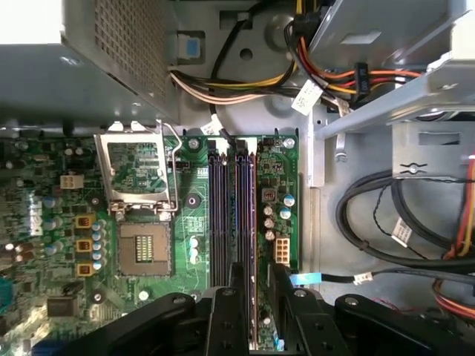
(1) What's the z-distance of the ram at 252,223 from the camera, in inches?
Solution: approx. 8 in
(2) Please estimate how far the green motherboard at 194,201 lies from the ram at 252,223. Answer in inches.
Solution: approx. 2 in
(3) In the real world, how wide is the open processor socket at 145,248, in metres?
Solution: approx. 0.04 m
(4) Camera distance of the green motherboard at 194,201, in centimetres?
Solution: approx. 22 cm
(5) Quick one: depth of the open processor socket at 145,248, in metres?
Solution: approx. 0.22 m
